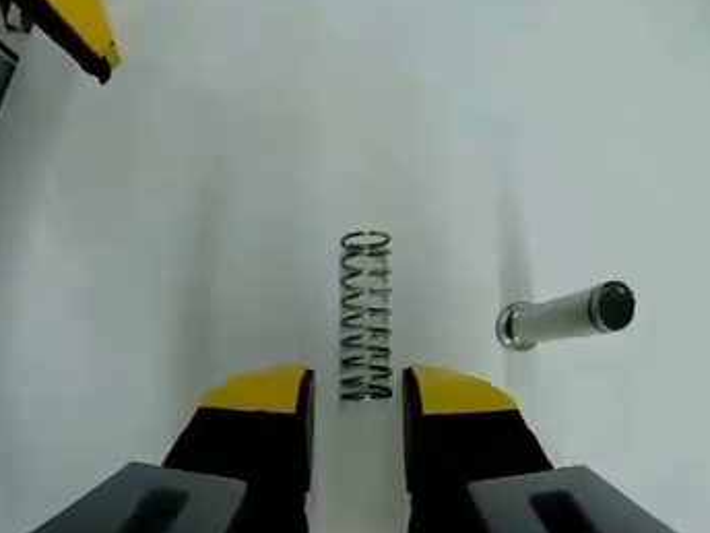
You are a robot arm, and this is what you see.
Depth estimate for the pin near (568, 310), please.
about 9.6 cm
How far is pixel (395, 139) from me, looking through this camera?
about 15.1 cm
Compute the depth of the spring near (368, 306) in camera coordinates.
about 13.8 cm
